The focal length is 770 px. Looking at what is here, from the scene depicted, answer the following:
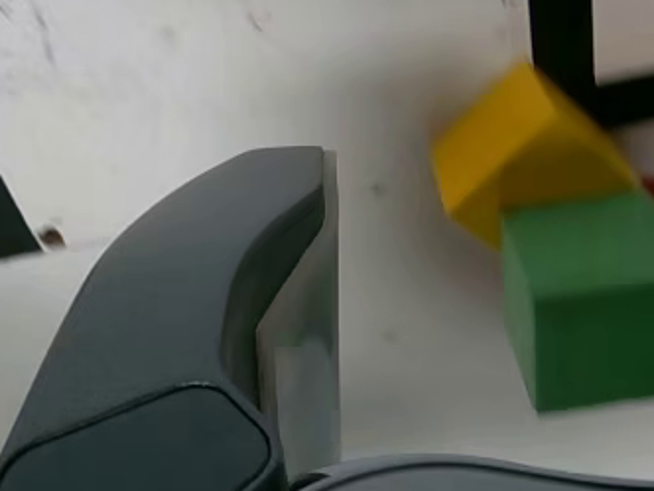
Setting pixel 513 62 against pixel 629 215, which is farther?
pixel 513 62

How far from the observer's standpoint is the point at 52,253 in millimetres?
265

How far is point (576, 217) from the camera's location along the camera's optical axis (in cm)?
21.3

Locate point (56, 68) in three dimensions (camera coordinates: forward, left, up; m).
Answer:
(0.228, 0.081, 0.053)

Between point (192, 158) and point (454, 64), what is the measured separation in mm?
87

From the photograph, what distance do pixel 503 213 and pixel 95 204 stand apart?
132 millimetres

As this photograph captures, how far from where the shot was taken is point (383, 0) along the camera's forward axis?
0.220 meters

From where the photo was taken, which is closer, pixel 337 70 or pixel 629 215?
pixel 629 215

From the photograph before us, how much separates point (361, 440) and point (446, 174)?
0.447 ft

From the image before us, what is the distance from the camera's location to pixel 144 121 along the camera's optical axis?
239 mm

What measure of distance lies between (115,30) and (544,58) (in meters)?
0.127

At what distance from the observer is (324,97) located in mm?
237

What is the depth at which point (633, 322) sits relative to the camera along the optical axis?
19.6cm

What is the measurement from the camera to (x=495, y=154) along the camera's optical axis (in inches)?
8.59

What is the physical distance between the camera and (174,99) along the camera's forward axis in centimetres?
23.5

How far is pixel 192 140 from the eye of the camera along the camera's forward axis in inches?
9.57

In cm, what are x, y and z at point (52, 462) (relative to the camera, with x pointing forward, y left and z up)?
(7.0, 2.5, -2.0)

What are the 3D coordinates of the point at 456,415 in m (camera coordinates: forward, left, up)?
(0.315, -0.052, -0.069)

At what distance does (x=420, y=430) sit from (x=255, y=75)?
167mm

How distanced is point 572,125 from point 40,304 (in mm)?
191
